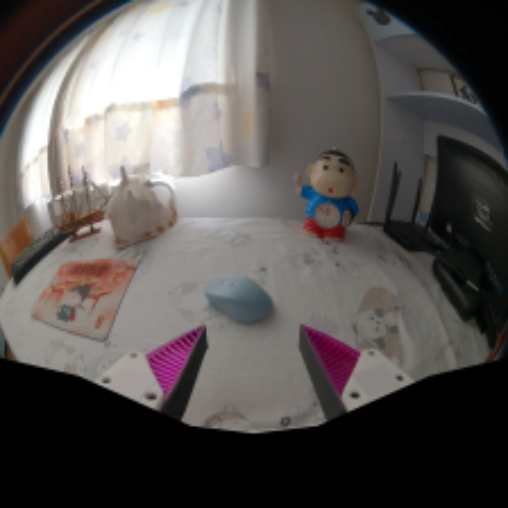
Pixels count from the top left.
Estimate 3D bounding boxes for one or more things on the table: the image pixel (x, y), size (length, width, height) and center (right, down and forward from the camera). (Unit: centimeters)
1. blue computer mouse: [239, 298]; [8.7, 5.1, 3.8]; [-2.1, 6.5, 27.0] cm

